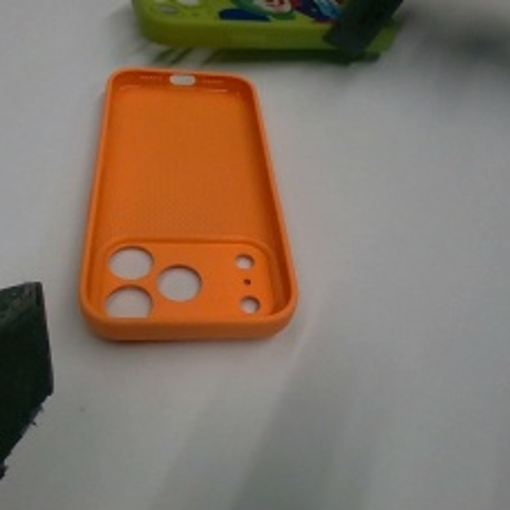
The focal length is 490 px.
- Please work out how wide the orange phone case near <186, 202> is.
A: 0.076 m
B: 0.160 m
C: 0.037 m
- A
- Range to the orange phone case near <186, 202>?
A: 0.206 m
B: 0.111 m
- A
